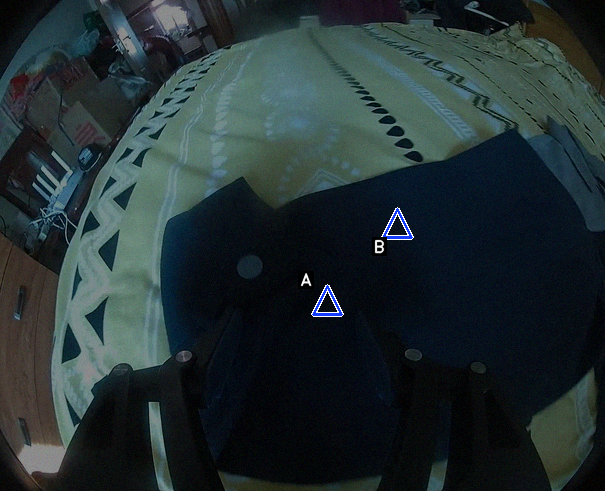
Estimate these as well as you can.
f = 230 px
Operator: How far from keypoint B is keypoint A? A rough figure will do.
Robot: About 3 inches
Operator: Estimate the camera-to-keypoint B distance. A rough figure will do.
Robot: About 6 inches
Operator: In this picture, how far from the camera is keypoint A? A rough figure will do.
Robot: About 5 inches
